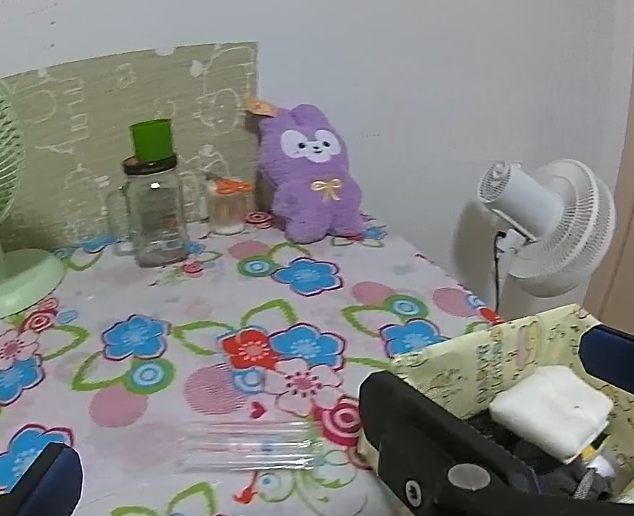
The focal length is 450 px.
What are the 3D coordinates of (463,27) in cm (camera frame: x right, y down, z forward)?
(29.2, -45.2, 75.4)

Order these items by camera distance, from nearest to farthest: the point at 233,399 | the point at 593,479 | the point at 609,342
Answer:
the point at 609,342, the point at 593,479, the point at 233,399

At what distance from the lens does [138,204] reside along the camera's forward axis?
0.523 meters

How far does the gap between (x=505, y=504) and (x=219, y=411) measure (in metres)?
0.318

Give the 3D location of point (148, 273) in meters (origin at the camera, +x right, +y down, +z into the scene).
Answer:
(-0.216, 0.017, 0.546)

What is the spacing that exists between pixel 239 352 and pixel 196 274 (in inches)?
6.64

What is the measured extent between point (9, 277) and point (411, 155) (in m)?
0.709

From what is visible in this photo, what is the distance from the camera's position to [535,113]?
913mm

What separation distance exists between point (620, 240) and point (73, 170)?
4.443 feet

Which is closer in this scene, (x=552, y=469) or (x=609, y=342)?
(x=609, y=342)

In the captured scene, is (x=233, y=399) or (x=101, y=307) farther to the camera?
(x=101, y=307)

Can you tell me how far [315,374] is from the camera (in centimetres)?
38.7

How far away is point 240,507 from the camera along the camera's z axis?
261 mm

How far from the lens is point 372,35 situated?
698mm

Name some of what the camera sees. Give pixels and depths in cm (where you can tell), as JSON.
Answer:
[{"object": "folded white cloth", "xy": [549, 414], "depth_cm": 25.3}, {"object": "clear plastic case", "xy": [248, 448]}]

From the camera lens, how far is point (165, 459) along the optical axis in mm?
292

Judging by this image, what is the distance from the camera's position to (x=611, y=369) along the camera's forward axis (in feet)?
0.434

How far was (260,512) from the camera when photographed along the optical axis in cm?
25.9
